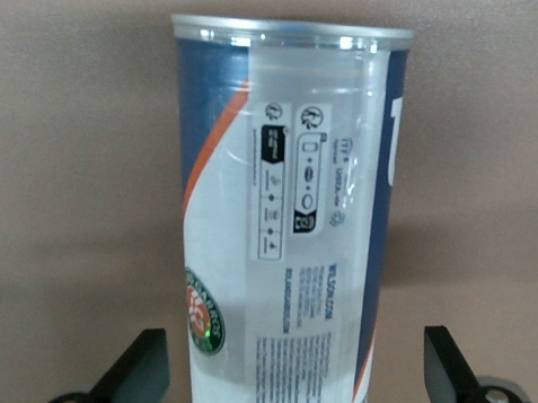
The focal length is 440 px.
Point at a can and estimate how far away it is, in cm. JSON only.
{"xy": [289, 230], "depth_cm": 12.2}
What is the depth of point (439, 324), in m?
0.215
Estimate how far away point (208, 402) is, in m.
0.148
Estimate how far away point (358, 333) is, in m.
0.143
